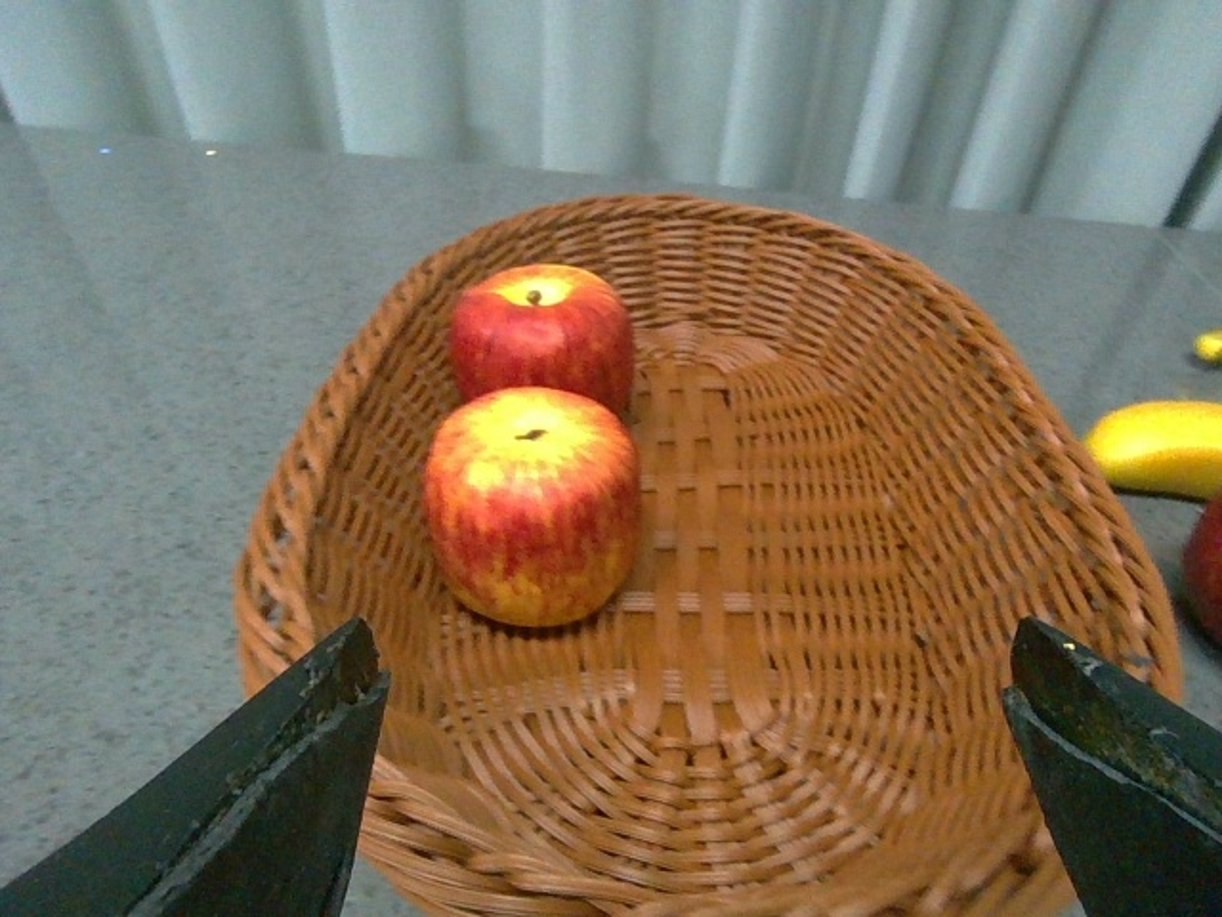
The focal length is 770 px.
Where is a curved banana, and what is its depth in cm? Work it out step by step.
Position in the image: (1156, 447)
Edges: (1152, 402), (1152, 491)
Size in the image = 491 - 402 = 89 px
Actual size ~ 3.8 cm
Distance from the camera = focal length * actual size / size in the image = 770 * 3.8 / 89 = 32.9 cm
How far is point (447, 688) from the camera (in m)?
0.226
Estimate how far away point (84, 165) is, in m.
0.580
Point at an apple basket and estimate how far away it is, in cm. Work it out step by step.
Position in the image: (770, 734)
Edges: (243, 555), (1146, 555)
Size in the image = 1146 - 243 = 903 px
Actual size ~ 23.9 cm
Distance from the camera = focal length * actual size / size in the image = 770 * 23.9 / 903 = 20.4 cm
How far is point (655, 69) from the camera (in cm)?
58.3
